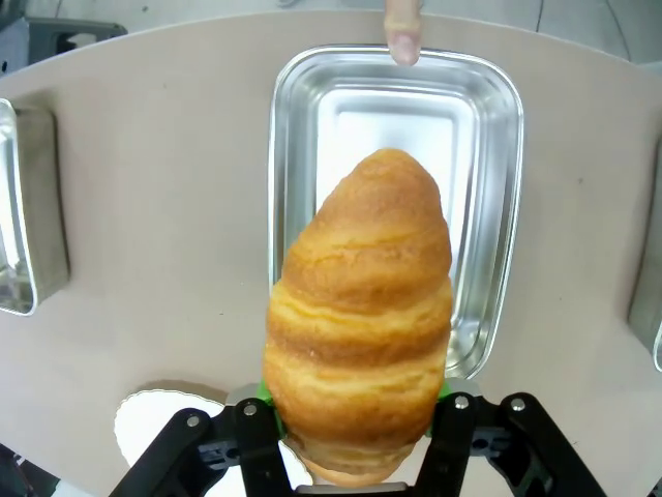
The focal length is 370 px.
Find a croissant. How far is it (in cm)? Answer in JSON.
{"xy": [361, 322], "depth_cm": 9.4}
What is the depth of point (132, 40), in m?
0.219
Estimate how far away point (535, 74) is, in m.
0.198
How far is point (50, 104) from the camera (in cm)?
24.0
